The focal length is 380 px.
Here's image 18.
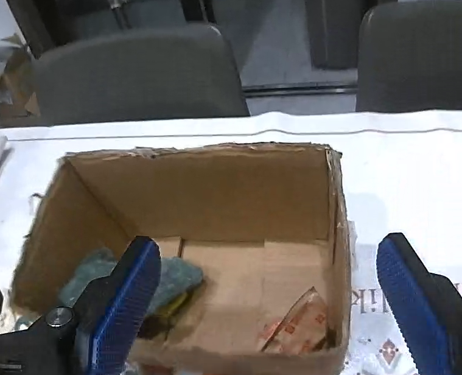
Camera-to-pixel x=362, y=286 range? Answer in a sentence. I'd estimate 13.4 inches.
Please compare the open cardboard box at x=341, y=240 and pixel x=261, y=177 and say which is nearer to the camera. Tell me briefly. the open cardboard box at x=341, y=240
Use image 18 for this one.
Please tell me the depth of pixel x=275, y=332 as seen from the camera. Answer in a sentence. The depth is 12.6 inches.
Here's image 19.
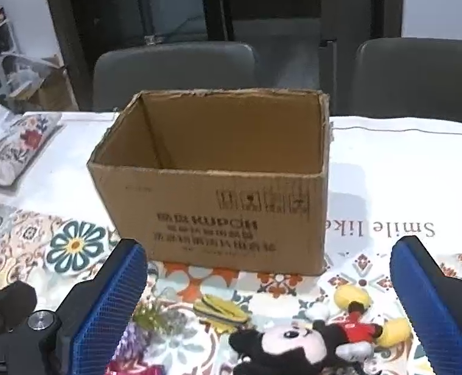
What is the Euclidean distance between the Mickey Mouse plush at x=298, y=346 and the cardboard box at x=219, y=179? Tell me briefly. Straight line: 6.1 inches.
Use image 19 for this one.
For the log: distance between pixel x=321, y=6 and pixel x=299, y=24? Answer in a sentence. The distance is about 70.4 inches.
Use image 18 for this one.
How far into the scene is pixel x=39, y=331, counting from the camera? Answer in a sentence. It's 3.2 inches away.
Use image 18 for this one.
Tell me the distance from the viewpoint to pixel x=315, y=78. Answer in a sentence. It's about 66.2 inches away.
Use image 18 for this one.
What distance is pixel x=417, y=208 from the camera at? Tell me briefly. Maybe 14.7 inches.
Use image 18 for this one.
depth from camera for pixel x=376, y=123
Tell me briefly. About 17.9 inches.
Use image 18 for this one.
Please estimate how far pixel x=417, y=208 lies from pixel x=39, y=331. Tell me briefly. Approximately 15.1 inches.
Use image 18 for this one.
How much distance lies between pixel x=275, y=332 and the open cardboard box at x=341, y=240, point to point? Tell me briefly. approx 5.6 inches
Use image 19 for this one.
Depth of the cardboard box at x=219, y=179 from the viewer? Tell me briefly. 12.6 inches or so.
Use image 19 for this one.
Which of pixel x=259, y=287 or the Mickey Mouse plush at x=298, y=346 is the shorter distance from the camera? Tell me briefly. Going with the Mickey Mouse plush at x=298, y=346.
